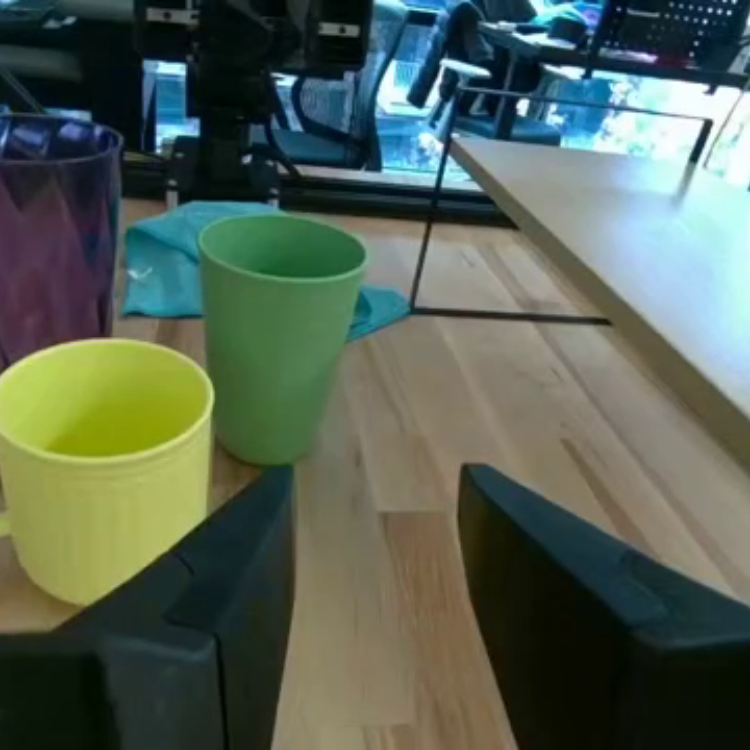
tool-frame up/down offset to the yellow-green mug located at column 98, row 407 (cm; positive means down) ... 7
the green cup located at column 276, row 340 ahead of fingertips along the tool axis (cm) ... 22
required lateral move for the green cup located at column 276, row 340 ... left
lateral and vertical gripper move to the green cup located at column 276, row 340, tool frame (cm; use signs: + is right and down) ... -3, 4
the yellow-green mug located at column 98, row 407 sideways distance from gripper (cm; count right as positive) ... -11
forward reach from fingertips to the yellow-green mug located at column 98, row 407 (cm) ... 19
